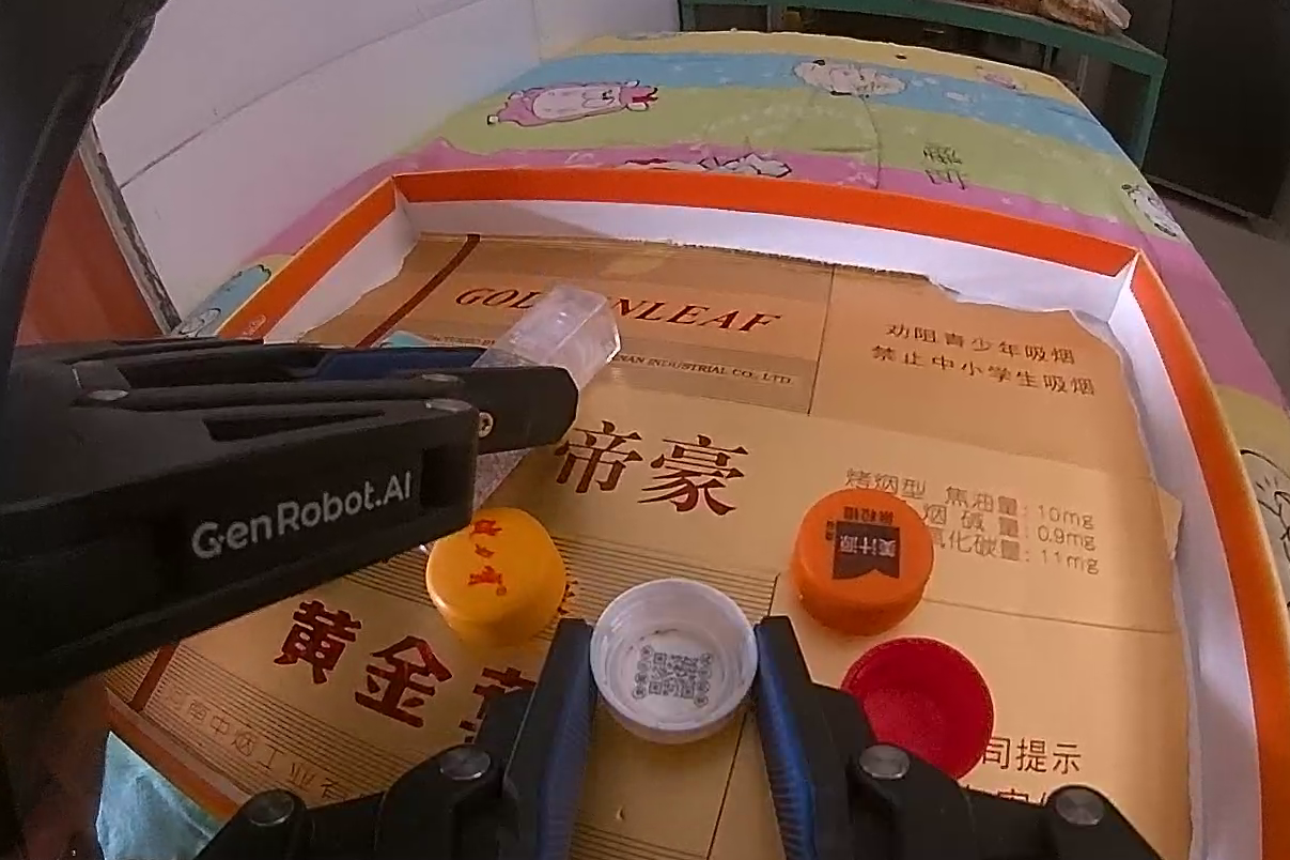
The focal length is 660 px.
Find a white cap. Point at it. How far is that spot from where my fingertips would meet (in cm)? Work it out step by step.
Where the fingertips would meet: at (682, 649), depth ≈ 12.9 cm
White cap: at (669, 648), depth ≈ 11.7 cm
Ahead = object depth - fingertip depth = 11.7 - 12.9 = -1.2 cm
Right of the fingertips ≈ -0.2 cm
Down from the fingertips ≈ -0.3 cm
Distance = √(ahead² + right² + down²) = √((-1.2)² + (-0.2)² + (-0.3)²) = 1.3 cm
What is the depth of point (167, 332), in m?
0.25
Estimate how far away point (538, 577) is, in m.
0.13
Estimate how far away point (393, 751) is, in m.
0.12
